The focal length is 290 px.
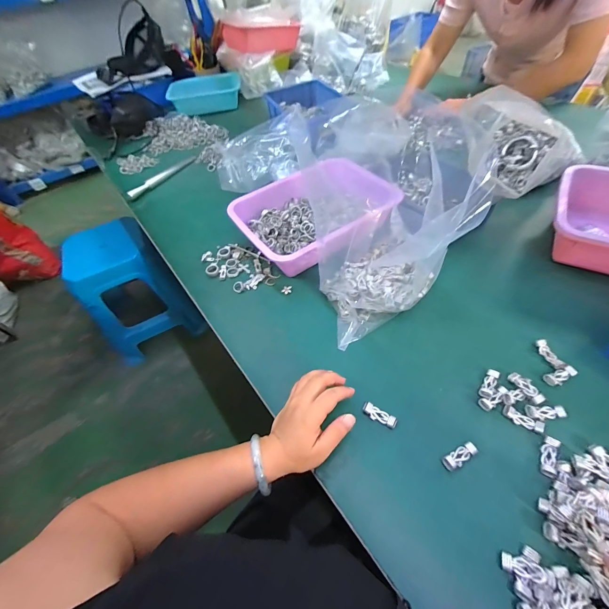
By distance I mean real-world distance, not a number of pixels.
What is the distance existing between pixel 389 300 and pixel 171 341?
1.091 metres

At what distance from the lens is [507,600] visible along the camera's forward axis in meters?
0.278

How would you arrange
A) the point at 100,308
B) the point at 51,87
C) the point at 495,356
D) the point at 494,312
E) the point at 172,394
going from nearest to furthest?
the point at 495,356
the point at 494,312
the point at 100,308
the point at 172,394
the point at 51,87

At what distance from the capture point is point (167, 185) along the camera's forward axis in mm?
816

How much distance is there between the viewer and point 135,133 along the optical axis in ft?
3.258

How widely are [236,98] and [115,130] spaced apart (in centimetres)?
42.8

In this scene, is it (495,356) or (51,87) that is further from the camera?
(51,87)

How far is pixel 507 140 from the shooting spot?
651 millimetres

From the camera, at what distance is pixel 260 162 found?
747 mm

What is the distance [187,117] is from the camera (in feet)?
3.368

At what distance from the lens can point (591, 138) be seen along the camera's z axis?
2.153 feet

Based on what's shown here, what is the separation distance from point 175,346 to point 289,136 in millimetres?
966

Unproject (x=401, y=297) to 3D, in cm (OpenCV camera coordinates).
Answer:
(15.8, -1.1, 47.6)

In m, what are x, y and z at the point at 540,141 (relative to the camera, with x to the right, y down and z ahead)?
(0.504, -0.348, 0.624)

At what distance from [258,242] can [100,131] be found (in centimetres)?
94.6

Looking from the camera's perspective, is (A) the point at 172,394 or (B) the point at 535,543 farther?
(A) the point at 172,394

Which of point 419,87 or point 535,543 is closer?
point 535,543

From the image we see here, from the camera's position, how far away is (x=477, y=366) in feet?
1.381

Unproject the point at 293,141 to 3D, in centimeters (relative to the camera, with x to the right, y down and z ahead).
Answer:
(-2.7, -42.1, 75.5)

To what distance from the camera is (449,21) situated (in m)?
0.844

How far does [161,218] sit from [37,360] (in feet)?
3.595

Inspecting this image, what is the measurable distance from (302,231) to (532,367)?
0.445m

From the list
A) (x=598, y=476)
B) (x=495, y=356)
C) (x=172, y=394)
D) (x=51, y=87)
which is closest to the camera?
(x=598, y=476)
